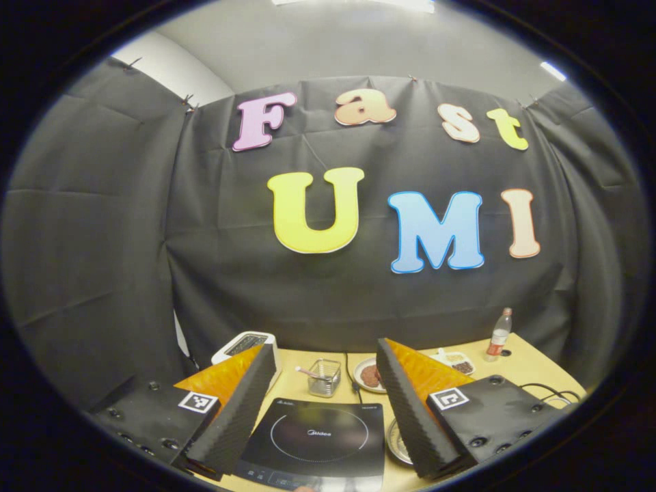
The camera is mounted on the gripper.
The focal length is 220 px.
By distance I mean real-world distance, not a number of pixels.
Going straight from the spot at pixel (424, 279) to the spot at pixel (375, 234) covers 25.4cm.
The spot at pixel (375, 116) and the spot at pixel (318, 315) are 95.3cm apart.
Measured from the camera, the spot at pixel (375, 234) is 72.2cm away.
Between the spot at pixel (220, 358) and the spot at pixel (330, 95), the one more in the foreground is the spot at pixel (220, 358).
